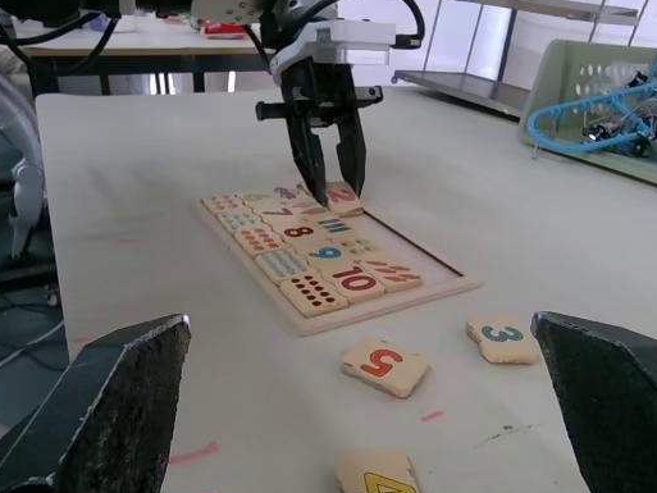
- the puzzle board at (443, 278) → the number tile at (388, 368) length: 10.5 centimetres.
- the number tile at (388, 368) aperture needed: 3.6 centimetres.
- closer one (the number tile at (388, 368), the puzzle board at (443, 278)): The number tile.
